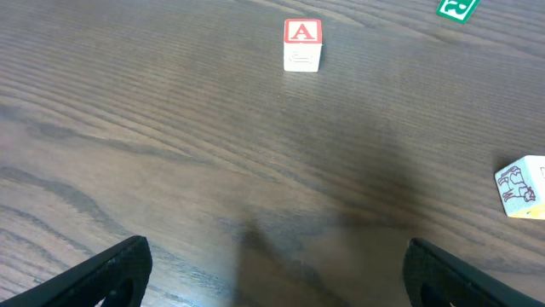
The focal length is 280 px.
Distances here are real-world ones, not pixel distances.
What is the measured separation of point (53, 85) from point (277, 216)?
228 mm

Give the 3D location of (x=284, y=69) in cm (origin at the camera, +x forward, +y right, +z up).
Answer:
(24.3, 0.9, 7.4)

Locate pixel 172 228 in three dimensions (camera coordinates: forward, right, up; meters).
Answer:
(0.182, -0.067, -0.049)

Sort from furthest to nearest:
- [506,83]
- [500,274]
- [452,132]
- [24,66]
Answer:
[24,66], [506,83], [452,132], [500,274]

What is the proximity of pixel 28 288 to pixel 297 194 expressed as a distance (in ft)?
0.58

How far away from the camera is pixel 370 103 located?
0.22 metres

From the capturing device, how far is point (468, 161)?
7.81 inches

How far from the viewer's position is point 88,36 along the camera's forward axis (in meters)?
0.27

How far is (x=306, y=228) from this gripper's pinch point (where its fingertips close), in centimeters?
8.9

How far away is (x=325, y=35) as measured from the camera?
26.2 centimetres

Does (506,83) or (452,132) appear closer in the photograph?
(452,132)

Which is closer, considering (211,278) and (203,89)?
(211,278)

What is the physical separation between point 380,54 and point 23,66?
0.33m

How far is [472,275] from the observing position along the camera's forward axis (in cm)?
6.7

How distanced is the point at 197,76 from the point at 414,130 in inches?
7.27

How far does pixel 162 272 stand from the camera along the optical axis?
170 mm

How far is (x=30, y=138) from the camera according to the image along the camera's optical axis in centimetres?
21.6

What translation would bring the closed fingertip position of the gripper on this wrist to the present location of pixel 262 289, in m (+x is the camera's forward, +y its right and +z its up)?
(0.069, -0.006, -0.047)

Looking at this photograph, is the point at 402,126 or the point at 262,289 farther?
the point at 402,126

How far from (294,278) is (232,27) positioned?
23.0 centimetres

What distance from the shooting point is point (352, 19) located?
0.27 m

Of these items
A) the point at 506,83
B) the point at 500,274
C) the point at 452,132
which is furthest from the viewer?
the point at 506,83

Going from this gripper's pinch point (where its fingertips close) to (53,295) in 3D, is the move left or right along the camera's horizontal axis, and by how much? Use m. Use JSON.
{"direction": "left", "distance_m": 0.045}

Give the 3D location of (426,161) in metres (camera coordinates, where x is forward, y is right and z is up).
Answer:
(0.199, 0.110, -0.005)

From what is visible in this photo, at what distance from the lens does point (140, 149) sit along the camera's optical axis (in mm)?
210

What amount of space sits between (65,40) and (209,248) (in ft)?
0.83

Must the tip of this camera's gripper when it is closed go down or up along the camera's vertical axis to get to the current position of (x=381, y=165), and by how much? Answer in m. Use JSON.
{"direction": "up", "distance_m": 0.026}
